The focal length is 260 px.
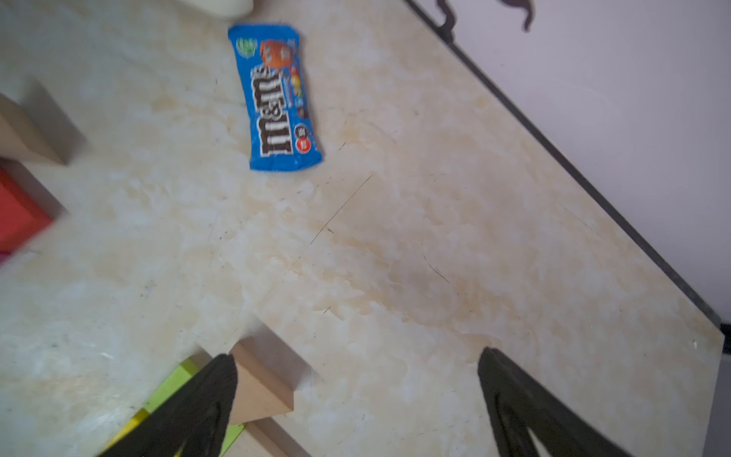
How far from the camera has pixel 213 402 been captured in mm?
83

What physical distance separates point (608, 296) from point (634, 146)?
166 mm

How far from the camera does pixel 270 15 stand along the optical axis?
260 mm

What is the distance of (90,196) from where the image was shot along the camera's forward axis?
192mm

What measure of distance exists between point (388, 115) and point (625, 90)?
0.831ft

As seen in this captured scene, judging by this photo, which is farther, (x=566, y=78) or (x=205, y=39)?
(x=566, y=78)

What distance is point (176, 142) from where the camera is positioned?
0.215m

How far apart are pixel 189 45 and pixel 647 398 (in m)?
0.586

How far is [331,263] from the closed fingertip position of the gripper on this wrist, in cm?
13.5

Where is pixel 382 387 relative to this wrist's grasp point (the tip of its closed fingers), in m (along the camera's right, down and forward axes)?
(0.021, 0.083, 0.124)

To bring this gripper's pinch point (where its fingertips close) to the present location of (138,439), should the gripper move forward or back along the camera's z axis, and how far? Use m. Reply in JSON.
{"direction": "back", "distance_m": 0.035}

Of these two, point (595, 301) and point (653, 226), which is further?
point (653, 226)

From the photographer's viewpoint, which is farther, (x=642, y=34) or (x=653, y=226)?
(x=653, y=226)

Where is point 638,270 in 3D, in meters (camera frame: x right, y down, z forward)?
(0.354, 0.059, 0.321)

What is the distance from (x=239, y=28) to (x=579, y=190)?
417mm

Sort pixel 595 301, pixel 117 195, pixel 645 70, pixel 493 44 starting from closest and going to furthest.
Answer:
pixel 117 195, pixel 645 70, pixel 595 301, pixel 493 44

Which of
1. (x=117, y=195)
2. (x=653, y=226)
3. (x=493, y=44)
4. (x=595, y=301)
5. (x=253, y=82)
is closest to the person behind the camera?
(x=117, y=195)

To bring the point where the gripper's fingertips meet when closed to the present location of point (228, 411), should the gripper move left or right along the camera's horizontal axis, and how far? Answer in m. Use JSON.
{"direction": "left", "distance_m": 0.046}

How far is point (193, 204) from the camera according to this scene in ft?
0.686

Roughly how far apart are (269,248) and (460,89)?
0.898ft

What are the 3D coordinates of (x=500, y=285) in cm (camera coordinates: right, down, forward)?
(15.1, 6.3, 26.7)

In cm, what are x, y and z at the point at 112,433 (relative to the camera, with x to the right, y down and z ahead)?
(-16.1, 13.2, 17.0)

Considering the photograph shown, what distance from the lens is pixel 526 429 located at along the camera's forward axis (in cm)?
7.9

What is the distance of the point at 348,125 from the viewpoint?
0.848 feet

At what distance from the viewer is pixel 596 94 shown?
0.288 metres

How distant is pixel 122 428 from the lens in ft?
0.563

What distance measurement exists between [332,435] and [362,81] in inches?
12.01
